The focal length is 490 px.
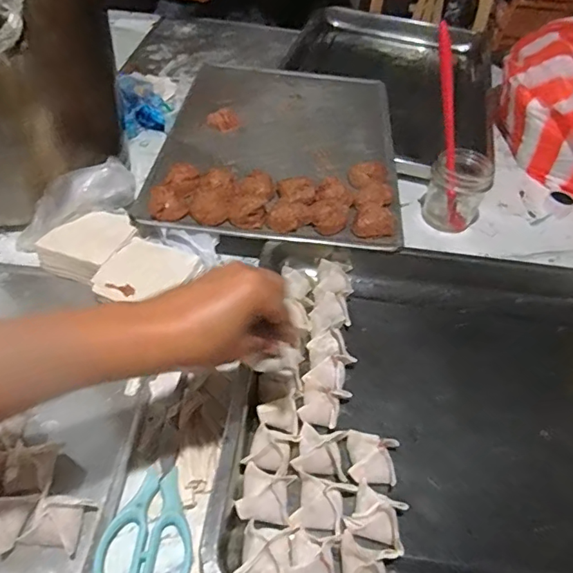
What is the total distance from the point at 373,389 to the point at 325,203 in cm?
22.8

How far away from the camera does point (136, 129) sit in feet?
2.544

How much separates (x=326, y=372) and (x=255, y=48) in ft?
2.804

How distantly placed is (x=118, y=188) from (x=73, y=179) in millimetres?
51

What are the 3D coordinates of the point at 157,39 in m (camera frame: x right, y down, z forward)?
(-0.283, -0.541, 1.082)

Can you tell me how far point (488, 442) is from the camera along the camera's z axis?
1.565 ft

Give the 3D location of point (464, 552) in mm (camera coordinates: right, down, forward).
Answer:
(147, 219, 406)

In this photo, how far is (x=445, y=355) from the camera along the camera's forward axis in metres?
0.550

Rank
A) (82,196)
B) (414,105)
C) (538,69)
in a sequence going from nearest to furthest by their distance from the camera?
(82,196) < (538,69) < (414,105)

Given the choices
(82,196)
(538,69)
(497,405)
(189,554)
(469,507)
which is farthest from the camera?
(538,69)

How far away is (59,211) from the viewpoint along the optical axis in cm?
57.7

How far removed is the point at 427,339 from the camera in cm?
56.2

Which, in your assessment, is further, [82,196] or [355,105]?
[355,105]

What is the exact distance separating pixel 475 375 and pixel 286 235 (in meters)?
0.262

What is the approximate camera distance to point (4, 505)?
0.375 m

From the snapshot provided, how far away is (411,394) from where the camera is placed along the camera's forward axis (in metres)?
0.511

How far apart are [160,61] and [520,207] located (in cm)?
73.5

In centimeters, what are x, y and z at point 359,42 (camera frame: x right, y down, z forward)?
(17.0, -56.8, 114.7)

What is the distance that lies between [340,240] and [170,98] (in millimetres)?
484

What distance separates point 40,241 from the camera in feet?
1.825

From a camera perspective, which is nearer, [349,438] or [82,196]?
[349,438]

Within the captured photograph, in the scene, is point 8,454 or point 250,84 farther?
point 250,84

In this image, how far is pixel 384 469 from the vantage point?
41.9 cm
